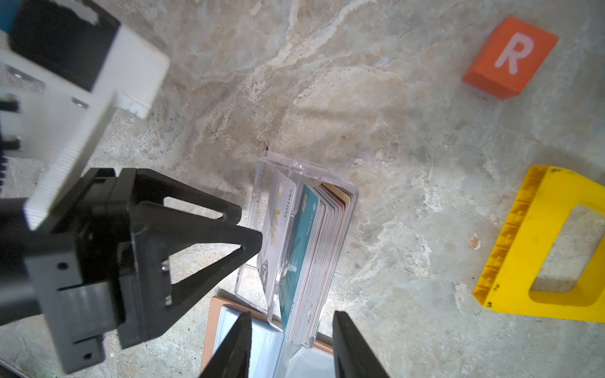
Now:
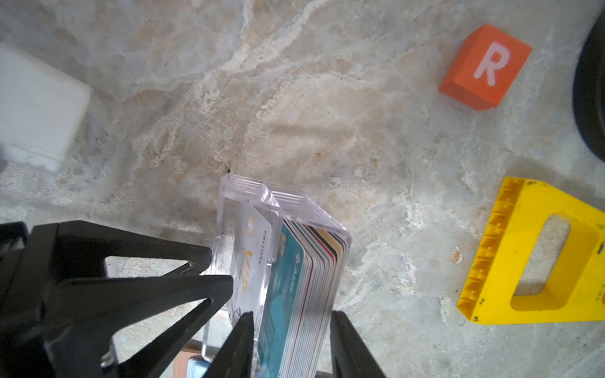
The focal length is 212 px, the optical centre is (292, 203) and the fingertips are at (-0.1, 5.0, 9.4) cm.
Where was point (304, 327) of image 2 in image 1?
[316, 260]
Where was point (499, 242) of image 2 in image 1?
[518, 228]
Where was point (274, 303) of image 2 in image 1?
[295, 249]
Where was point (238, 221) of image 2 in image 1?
[271, 190]
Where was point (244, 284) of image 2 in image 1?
[272, 238]
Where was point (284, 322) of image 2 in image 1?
[300, 259]
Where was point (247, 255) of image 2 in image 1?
[276, 214]
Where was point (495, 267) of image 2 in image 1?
[512, 253]
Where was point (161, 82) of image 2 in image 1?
[221, 75]
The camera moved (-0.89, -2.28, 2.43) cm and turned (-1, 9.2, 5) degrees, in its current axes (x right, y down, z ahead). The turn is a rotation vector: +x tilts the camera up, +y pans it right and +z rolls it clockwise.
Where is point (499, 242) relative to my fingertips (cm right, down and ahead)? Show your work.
In image 1: (518, 228)
Lens distortion: small
With the camera's turn undone = (518, 228) rotated by (1, -9.2, -5) degrees = (456, 205)
Parallax in x = 456 − 499 = -43 px
Pixels from centre = 456 − 292 = 164 px
Depth = (focal length × move right − pixels from centre × move ahead) ÷ parallax = (212 × (-0.89) − 164 × 2.43) ÷ (-43) = (-188.68 − 398.52) ÷ (-43) = -587.2 ÷ (-43) = 13.7 cm
Right of the camera ≈ 13.4 cm
Down from the camera ≈ 2.3 cm
Offset = (right, down, depth) − fingertips = (13.4, 2.3, 13.7) − (-0.1, 5.0, 9.4) = (13.5, -2.7, 4.3) cm
Between the fingers? no
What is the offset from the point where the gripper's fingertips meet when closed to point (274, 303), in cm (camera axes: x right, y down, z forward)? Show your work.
In image 1: (295, 249)
Lens distortion: small
With the camera's turn undone = (295, 249) rotated by (1, -9.2, -5) degrees = (265, 247)
Parallax in y = 247 − 303 = -56 px
Pixels from centre = 247 − 203 = 44 px
Depth = (focal length × move down − pixels from centre × move ahead) ÷ parallax = (212 × (-2.28) − 44 × 2.43) ÷ (-56) = (-483.36 − 106.92) ÷ (-56) = -590.28 ÷ (-56) = 10.5 cm
Right of the camera ≈ -0.8 cm
Down from the camera ≈ 4.6 cm
Offset = (right, down, depth) − fingertips = (-0.8, 4.6, 10.5) − (-0.1, 5.0, 9.4) = (-0.7, -0.4, 1.1) cm
Between the fingers? maybe
